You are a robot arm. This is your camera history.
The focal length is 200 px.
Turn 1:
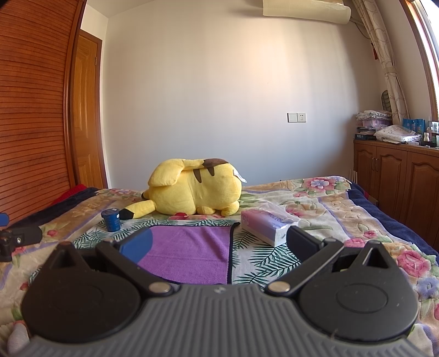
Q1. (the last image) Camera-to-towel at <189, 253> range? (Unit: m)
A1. Somewhere near 0.5 meters.

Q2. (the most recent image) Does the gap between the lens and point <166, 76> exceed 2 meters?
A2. no

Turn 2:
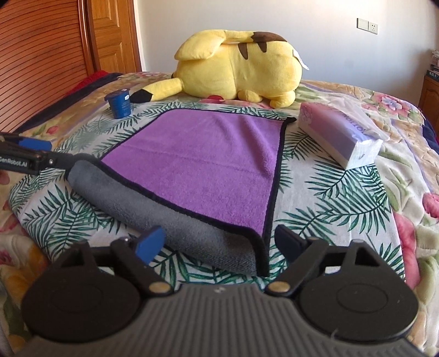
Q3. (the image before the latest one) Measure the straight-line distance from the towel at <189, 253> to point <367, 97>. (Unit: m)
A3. Approximately 2.0 meters.

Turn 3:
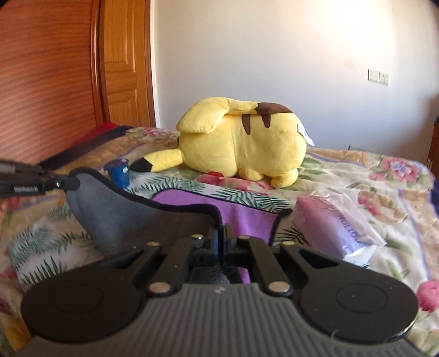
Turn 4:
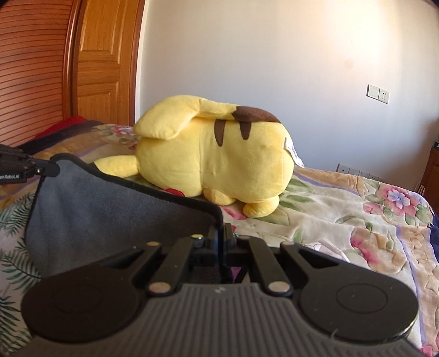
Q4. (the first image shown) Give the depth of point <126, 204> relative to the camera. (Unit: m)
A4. 0.9 meters from the camera.

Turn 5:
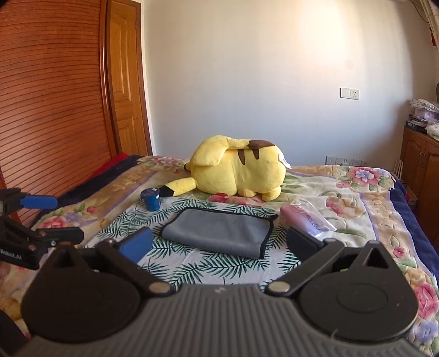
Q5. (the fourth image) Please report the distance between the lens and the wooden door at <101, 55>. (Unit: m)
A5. The wooden door at <101, 55> sits about 1.1 meters away.

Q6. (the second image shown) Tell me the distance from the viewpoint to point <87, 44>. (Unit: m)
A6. 0.6 meters, roughly.

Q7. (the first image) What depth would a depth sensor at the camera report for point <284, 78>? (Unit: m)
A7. Approximately 1.6 meters.

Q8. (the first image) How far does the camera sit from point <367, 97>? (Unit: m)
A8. It's 1.5 meters away.

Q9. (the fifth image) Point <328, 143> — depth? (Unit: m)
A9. 1.5 meters, roughly.

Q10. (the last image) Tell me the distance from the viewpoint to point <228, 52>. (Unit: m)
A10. Somewhere near 1.5 meters.

